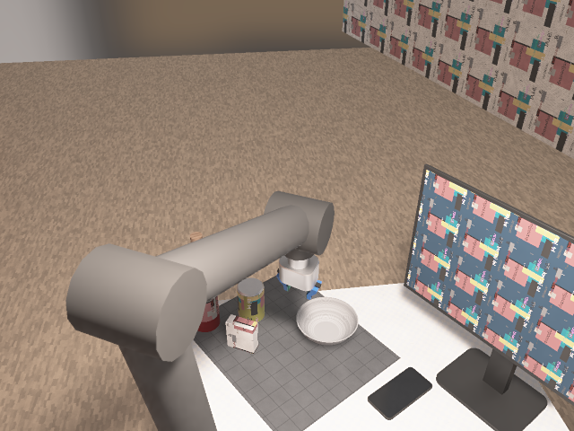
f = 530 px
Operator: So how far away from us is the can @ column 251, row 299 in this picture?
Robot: 1.42 m
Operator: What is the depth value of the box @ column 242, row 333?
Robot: 1.36 m
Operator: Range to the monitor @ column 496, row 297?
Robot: 1.17 m
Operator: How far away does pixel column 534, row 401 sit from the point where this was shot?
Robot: 1.26 m
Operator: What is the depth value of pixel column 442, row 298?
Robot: 1.31 m
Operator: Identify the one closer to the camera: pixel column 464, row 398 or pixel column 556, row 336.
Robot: pixel column 556, row 336
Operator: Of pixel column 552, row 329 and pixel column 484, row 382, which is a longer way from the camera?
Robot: pixel column 484, row 382
